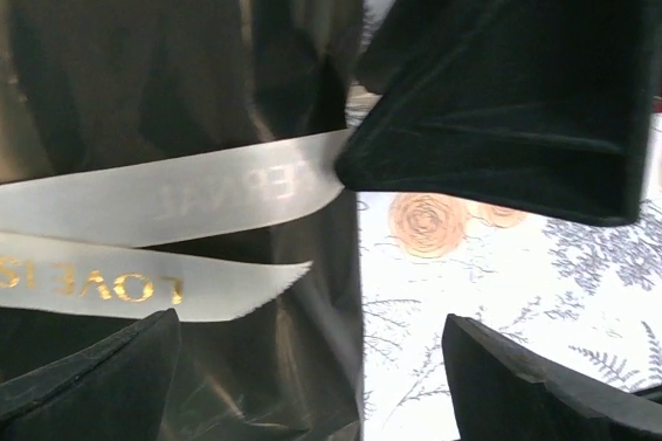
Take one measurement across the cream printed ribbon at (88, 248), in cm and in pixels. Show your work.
Actual size ~ 4.4 cm
Edges: (77, 175), (99, 315)
Apparent size = sqrt((99 - 77)**2 + (315 - 175)**2) = 142 px
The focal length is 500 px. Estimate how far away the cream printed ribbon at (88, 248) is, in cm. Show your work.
Distance = focal length * actual size / apparent size = 500 * 4.4 / 142 = 15.5 cm
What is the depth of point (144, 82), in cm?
15.1
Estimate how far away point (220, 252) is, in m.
0.157
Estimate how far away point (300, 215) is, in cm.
16.0
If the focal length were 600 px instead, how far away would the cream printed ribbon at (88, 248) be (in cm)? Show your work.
Distance = focal length * actual size / apparent size = 600 * 4.4 / 142 = 18.6 cm
